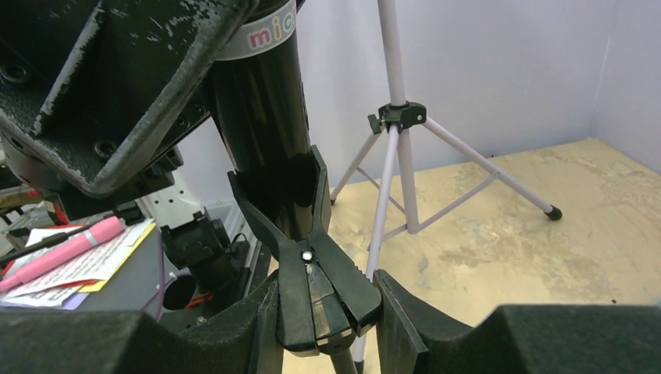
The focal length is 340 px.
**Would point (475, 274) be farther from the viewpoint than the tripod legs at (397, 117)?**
Yes.

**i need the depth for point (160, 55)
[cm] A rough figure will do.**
8

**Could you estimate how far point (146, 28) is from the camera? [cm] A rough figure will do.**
7

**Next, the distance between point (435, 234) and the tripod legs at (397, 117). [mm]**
251

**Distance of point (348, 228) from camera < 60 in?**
Yes.

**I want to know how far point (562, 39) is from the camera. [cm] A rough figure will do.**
65

